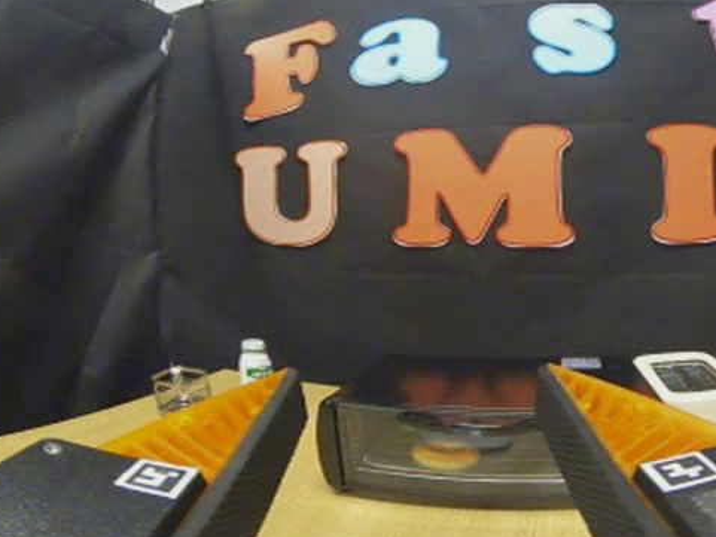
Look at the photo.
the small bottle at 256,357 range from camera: 0.765 m
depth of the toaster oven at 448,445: 0.496 m
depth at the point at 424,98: 0.993 m
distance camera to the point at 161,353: 1.314 m
